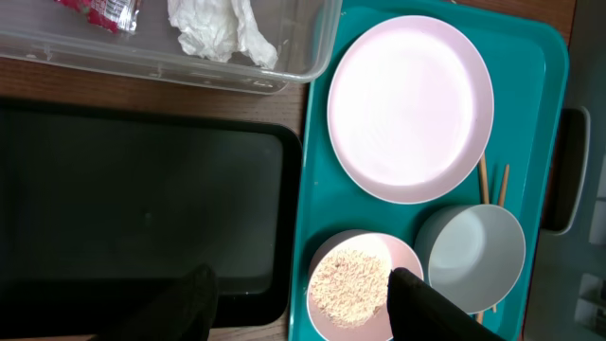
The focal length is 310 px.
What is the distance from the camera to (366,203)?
0.332 metres

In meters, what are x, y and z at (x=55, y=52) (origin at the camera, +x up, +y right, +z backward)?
(0.095, -0.199, -0.243)

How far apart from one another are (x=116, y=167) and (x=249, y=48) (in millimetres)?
159

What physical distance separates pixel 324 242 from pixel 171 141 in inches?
7.02

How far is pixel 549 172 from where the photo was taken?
372 millimetres

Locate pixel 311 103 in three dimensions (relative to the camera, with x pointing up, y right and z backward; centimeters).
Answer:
(6.5, 0.7, -29.6)

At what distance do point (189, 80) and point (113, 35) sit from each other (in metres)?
0.069

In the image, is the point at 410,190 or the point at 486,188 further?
the point at 486,188

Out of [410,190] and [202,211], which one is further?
[410,190]

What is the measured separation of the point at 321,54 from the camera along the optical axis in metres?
0.202

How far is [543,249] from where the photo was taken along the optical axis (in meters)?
0.385

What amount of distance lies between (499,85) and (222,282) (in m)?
0.375

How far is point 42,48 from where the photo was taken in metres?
0.241

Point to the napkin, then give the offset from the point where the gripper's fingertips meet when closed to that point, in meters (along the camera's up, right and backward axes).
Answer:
(222, 29), offset (0.148, -0.065, -0.152)

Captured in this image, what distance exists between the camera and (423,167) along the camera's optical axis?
0.338 metres

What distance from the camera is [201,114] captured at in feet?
0.938

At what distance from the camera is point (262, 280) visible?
319 millimetres
